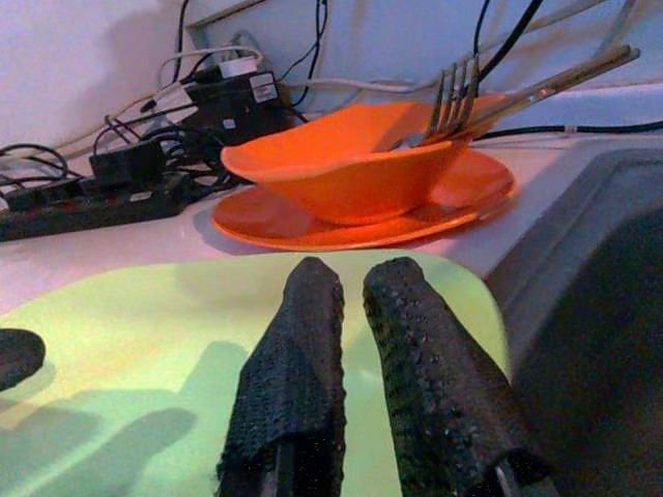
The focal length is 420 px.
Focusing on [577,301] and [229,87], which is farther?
[229,87]

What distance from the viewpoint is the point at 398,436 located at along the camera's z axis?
0.223ft

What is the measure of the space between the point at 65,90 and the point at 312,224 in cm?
52.4

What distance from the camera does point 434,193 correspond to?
28.7cm

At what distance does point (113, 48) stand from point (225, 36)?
0.167m

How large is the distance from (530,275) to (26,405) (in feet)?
0.737

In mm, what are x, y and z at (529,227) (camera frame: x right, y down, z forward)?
(116, -8, 239)

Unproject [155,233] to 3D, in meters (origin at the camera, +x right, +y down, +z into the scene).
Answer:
(-0.160, -0.008, 0.382)

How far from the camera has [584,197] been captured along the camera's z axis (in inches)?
10.15

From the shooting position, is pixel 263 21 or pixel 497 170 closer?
pixel 497 170

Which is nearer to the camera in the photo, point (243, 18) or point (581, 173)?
point (581, 173)

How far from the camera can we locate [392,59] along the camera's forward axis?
0.462 metres

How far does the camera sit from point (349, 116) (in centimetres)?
36.9

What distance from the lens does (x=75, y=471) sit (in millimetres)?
133

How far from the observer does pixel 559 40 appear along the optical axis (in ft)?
1.150

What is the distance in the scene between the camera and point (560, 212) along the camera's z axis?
24.6cm

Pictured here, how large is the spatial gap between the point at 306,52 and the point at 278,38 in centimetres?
5.6

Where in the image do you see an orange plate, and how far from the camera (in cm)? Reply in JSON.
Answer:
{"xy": [456, 197], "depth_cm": 27.7}
